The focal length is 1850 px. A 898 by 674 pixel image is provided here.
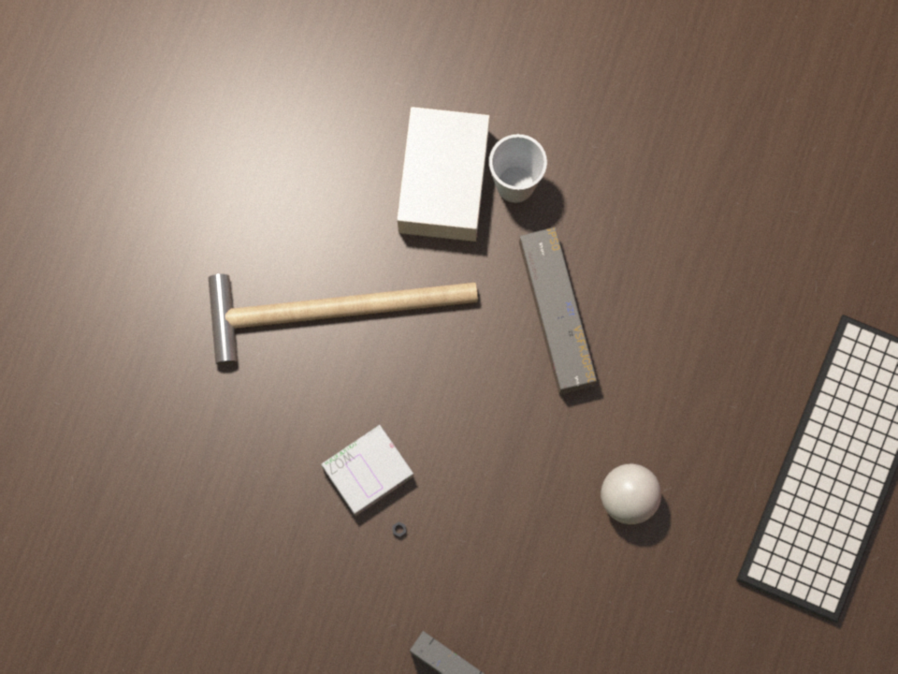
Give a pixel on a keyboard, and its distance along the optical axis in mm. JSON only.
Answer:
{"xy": [832, 476], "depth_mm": 2255}

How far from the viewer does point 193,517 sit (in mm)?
2259

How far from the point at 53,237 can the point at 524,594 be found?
741 mm

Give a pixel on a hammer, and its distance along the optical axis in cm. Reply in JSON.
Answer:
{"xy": [316, 309], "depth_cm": 228.8}

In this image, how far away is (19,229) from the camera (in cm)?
233.5

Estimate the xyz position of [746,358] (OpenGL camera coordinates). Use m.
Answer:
(0.371, -0.027, -2.301)

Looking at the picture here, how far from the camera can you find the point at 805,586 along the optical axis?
2226 millimetres

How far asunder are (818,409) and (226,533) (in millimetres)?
740

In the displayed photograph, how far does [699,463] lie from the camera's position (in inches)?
89.52

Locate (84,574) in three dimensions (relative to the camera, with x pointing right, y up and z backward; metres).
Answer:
(-0.442, -0.288, -2.244)

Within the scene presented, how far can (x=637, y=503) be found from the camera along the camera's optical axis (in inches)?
86.39

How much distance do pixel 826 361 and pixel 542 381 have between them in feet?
1.156

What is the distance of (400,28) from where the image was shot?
94.17 inches

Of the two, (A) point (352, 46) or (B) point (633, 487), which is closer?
(B) point (633, 487)

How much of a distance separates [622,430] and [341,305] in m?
0.379

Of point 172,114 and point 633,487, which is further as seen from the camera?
point 172,114

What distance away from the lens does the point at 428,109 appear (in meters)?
2.307

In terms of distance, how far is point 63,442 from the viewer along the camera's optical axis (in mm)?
2278
